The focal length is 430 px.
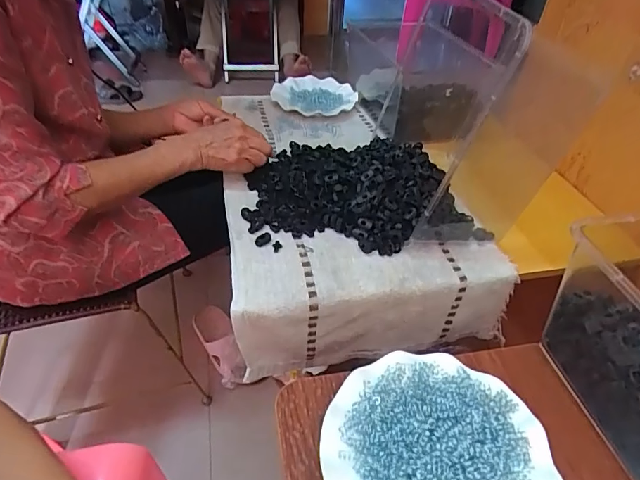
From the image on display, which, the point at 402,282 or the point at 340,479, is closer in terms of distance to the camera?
the point at 340,479

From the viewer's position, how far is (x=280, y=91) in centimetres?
89.0

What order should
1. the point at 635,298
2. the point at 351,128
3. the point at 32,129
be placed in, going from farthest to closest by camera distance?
the point at 351,128, the point at 32,129, the point at 635,298

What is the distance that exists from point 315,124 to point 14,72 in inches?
18.67

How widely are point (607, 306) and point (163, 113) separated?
0.703 m

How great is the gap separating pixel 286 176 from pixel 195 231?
0.244m

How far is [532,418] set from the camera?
0.370m

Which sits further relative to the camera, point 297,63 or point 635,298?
point 297,63

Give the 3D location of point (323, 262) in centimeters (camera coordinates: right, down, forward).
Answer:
(0.4, 2.9, 56.4)

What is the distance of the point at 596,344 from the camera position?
14.98 inches

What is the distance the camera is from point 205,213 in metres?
0.787

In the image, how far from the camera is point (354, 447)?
13.68 inches

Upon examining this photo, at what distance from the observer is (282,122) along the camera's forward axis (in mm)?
826

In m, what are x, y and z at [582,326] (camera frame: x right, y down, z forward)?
(0.241, 0.080, 0.391)

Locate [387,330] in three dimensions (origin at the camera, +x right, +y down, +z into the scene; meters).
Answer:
(0.092, 0.124, 0.583)

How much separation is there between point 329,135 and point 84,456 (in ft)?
2.045

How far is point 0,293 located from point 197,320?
44.9 centimetres

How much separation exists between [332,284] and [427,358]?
164mm

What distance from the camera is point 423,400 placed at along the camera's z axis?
14.47 inches

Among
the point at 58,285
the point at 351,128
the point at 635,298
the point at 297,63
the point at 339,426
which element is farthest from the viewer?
the point at 297,63

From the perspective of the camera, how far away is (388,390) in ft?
1.229

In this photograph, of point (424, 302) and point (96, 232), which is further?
point (96, 232)

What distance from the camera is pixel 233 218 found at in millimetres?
612
